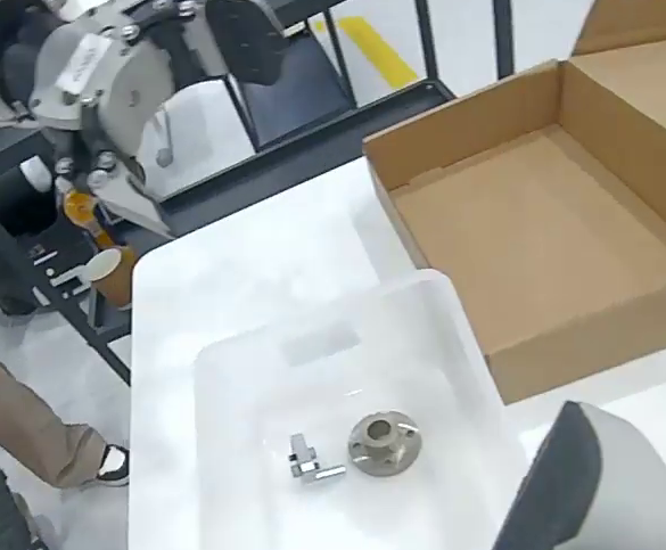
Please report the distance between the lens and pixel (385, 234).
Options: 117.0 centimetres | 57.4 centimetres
57.4 centimetres
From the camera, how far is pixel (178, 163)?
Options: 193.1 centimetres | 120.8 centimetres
193.1 centimetres
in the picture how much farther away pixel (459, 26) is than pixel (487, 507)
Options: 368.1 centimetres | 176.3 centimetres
176.3 centimetres
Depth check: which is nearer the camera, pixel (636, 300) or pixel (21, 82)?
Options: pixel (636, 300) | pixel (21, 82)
pixel (21, 82)
